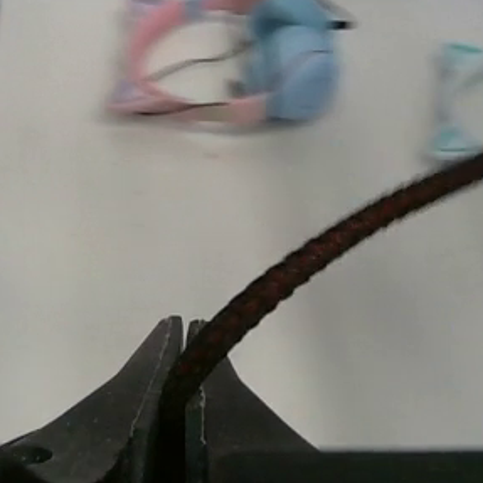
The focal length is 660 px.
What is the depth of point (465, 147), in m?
0.606
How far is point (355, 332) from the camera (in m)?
0.518
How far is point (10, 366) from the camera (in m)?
0.475
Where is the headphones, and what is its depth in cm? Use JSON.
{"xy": [288, 84], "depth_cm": 59.1}
